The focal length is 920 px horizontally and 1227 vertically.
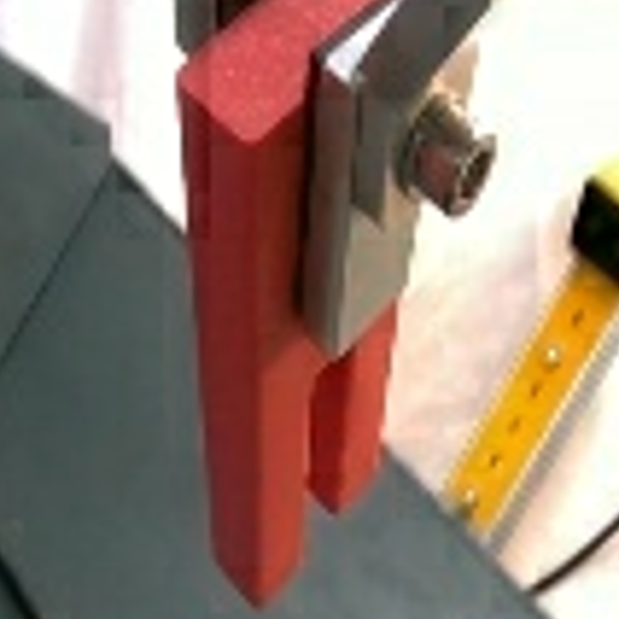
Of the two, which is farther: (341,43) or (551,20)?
(551,20)

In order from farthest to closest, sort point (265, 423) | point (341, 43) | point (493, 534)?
point (493, 534)
point (265, 423)
point (341, 43)

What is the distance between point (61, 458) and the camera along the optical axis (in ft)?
1.665

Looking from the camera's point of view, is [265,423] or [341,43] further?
[265,423]

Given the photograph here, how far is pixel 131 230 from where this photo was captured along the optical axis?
617mm

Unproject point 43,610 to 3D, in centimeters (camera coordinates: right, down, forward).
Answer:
(-13.7, 11.6, 45.4)

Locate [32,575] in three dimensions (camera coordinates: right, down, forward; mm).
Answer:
(-146, 105, 465)

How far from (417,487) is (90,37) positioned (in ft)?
1.559

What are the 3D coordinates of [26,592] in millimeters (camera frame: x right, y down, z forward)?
(-148, 111, 460)

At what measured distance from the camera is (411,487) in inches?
20.43

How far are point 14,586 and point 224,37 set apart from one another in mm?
400

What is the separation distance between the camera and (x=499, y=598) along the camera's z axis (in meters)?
0.480

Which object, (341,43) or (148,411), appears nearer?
(341,43)

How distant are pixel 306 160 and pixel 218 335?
2.5cm

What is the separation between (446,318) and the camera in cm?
61.2

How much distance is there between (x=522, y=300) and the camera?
0.598 metres

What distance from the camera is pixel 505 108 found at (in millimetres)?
615

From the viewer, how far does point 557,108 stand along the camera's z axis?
604 millimetres

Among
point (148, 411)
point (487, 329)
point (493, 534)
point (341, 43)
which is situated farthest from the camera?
point (487, 329)

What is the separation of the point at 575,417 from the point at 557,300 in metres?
0.059

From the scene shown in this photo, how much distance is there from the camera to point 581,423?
1.915 feet

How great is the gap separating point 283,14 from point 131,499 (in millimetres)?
400
